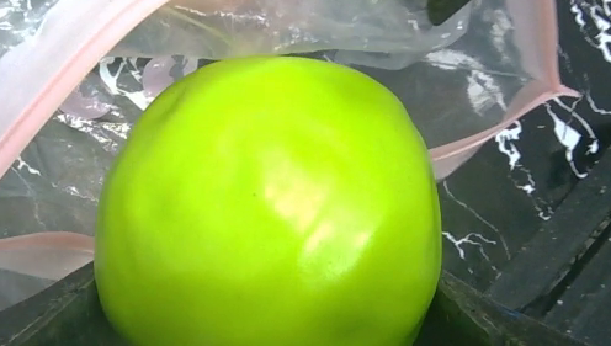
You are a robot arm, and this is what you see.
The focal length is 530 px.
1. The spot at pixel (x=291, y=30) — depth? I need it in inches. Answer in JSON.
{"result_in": 4.6}
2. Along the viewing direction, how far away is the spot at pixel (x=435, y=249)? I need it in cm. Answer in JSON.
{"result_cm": 11.1}
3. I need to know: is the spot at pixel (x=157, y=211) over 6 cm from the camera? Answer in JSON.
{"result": true}
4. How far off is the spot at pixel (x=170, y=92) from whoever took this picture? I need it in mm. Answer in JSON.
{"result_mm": 110}
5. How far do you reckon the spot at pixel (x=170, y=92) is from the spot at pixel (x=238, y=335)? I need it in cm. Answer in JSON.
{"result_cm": 5.2}
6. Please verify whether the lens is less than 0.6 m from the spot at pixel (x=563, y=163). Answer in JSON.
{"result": true}
